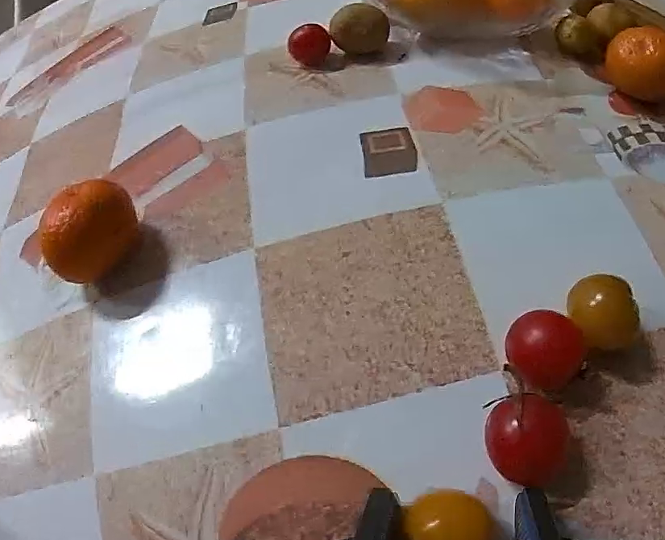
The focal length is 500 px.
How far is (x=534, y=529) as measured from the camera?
0.280ft

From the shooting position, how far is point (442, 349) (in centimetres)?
14.0

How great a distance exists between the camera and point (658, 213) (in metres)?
0.155

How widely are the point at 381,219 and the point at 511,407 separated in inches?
3.17

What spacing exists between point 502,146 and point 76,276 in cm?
16.4

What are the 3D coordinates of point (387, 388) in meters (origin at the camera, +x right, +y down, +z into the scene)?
(0.015, 0.033, 0.136)

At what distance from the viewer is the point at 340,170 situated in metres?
0.184

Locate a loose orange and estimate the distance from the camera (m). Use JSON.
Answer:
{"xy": [88, 229], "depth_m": 0.158}

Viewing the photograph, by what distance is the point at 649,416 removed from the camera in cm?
11.7

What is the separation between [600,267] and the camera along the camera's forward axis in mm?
146

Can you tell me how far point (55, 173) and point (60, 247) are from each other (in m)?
0.092

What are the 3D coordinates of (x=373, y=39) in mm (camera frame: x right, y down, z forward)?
(13, -108, 215)

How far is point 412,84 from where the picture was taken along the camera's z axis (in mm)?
207

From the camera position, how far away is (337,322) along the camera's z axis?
15.0 cm

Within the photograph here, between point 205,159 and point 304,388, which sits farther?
point 205,159

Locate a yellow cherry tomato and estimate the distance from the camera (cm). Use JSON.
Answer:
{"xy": [446, 531], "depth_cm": 9.7}

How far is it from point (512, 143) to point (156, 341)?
0.483 ft

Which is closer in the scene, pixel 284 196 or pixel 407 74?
pixel 284 196

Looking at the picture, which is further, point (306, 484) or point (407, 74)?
point (407, 74)
